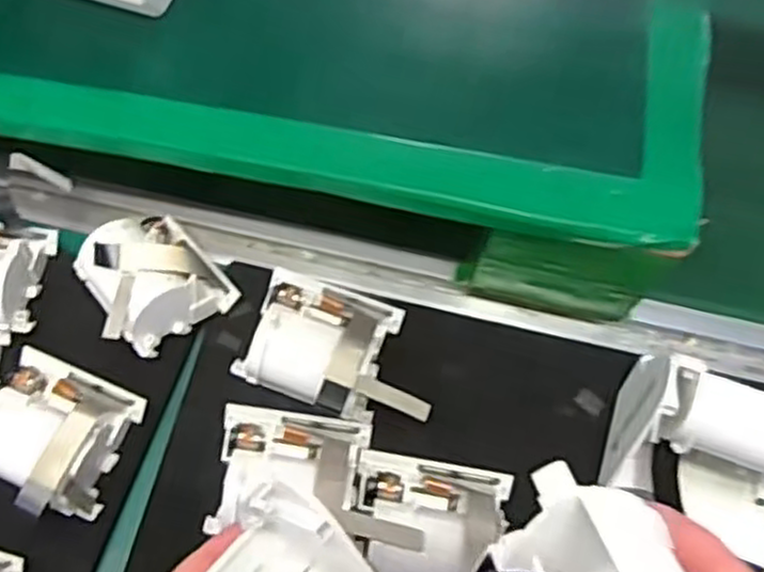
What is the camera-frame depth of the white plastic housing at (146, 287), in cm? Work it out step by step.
Edges: (115, 219), (184, 335)
Physical span parallel to the image plane ≈ 7.8 cm
Apparent span = √((184 - 115)² + (335 - 219)²) = 135 px
Focal length ≈ 770 px
Depth = focal length · physical span / apparent span = 770 · 7.8 / 135 = 44.5 cm
